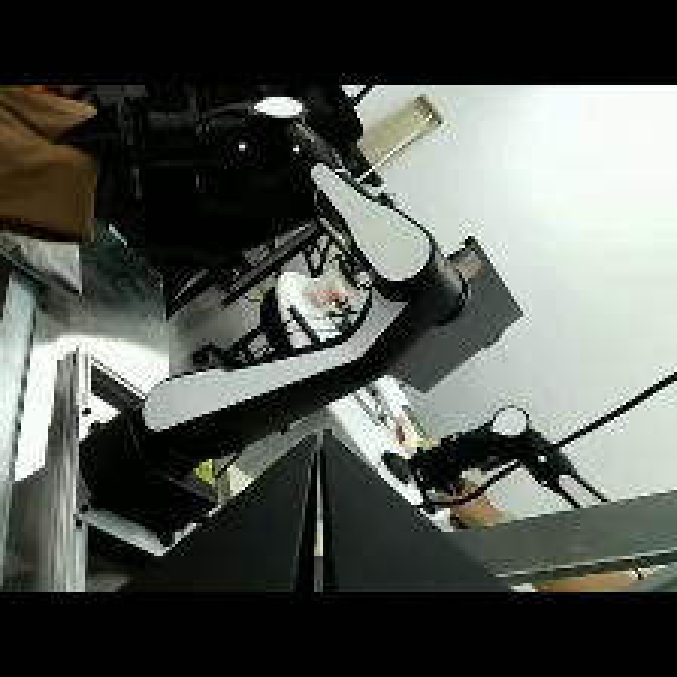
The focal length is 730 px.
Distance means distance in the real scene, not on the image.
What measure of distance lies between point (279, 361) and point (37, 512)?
569 mm

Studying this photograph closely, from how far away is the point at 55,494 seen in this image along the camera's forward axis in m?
0.131

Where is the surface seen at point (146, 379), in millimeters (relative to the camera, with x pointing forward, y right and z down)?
(987, -230, 40)

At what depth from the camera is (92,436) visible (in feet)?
2.420

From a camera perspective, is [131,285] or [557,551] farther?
[131,285]

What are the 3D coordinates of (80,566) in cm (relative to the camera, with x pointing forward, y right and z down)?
(64.3, -20.9, 19.2)

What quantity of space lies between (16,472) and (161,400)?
590 millimetres

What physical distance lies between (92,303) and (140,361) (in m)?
0.101

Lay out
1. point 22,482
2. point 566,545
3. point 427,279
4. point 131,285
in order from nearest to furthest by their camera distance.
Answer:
1. point 22,482
2. point 566,545
3. point 427,279
4. point 131,285

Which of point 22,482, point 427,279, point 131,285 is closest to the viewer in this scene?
point 22,482

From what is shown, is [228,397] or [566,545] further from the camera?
[228,397]

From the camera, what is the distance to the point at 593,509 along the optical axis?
41.7 centimetres

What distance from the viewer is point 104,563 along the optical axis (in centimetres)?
69.7

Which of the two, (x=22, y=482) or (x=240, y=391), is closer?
(x=22, y=482)

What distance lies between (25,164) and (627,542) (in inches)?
28.84

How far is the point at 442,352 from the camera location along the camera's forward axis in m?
2.128

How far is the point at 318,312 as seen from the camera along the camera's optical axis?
205.7 centimetres

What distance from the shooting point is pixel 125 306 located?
3.461ft

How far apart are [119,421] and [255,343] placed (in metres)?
2.537

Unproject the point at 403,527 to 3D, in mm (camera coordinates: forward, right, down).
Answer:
(130, 16, 32)

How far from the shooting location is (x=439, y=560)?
12.1cm

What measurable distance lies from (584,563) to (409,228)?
14.55 inches

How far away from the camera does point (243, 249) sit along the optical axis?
1.687 meters
